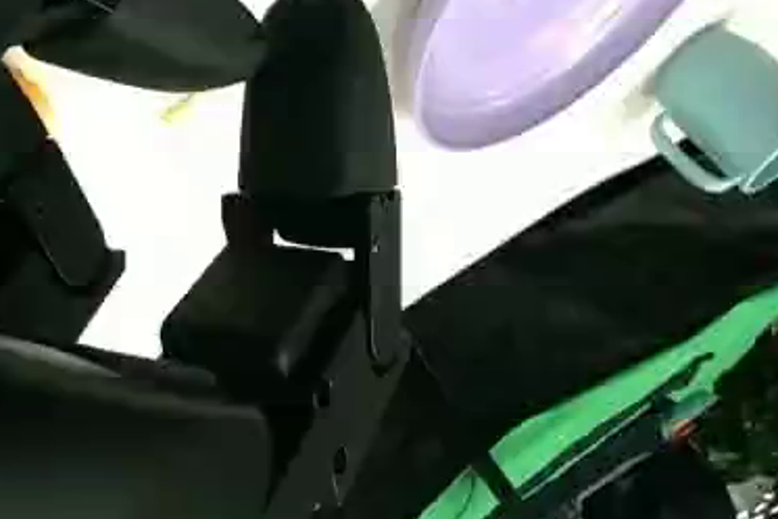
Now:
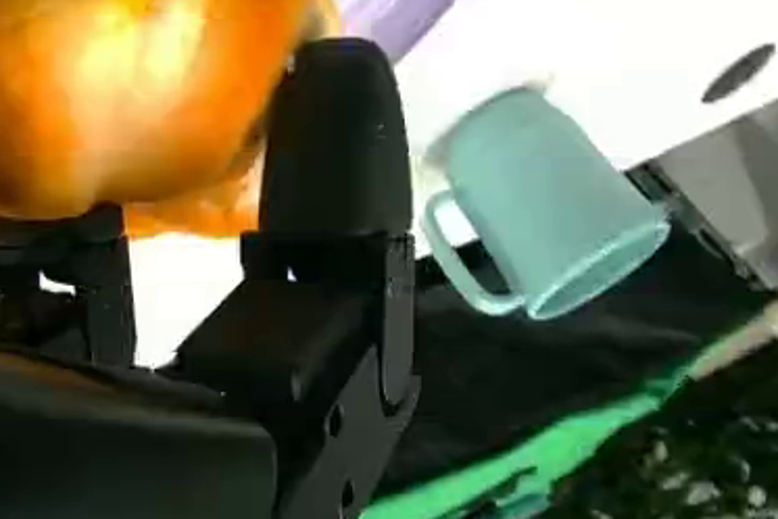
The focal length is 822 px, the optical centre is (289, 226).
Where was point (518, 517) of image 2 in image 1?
[691, 413]
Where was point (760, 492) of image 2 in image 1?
out of view
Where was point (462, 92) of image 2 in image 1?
[672, 36]
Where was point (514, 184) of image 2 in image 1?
[719, 96]
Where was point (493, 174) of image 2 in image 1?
[700, 91]
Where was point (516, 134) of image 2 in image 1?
[713, 59]
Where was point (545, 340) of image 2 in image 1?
[710, 237]
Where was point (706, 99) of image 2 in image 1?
out of view
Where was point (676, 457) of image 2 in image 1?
out of view
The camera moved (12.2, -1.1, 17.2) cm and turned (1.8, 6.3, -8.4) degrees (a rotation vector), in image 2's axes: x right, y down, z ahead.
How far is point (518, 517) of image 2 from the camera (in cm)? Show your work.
Same point in image 1: (691, 413)
Lens distortion: small
With the camera's turn undone = (691, 413) rotated by (-1.8, -6.3, 8.4) degrees = (556, 480)
Shift in x = 556 - 518 = 38 px
Pixels from centre = 556 - 289 = 267 px
Depth = (focal length · move right - pixels from centre · move ahead) / shift = (822 · 12.2 - 267 · 17.2) / 38 = (10028.4 - 4592.4) / 38 = 5436 / 38 = 143.1 cm
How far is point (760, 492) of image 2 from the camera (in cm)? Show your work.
Same point in image 1: out of view, so can't triangulate
Depth by eye ≈ 361.0 cm
